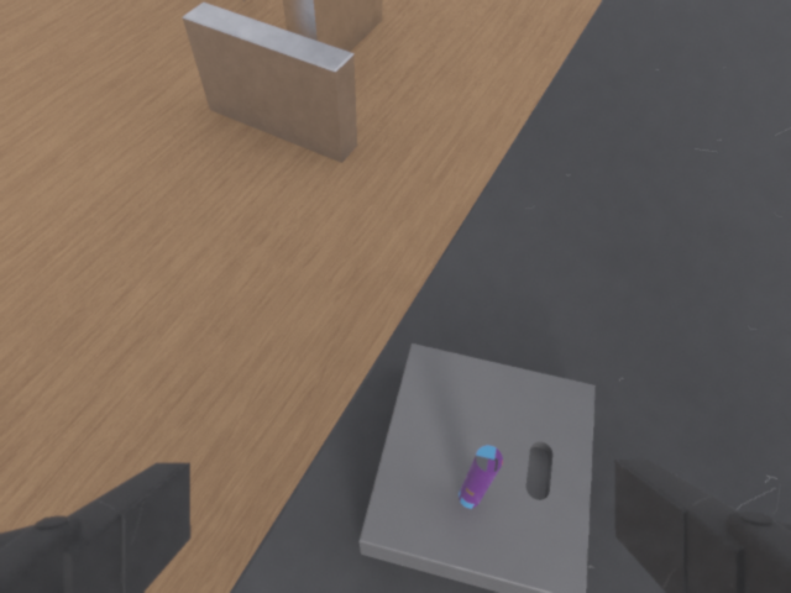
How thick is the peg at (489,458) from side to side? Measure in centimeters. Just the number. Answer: 0.9
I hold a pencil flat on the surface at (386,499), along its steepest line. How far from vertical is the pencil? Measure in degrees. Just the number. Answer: 90
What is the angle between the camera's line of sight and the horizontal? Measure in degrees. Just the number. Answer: 56
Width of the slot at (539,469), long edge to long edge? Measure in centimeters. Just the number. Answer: 0.9
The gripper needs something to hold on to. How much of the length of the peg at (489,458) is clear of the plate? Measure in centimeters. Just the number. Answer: 4.6
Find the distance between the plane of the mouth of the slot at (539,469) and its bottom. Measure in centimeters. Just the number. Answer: 0.7
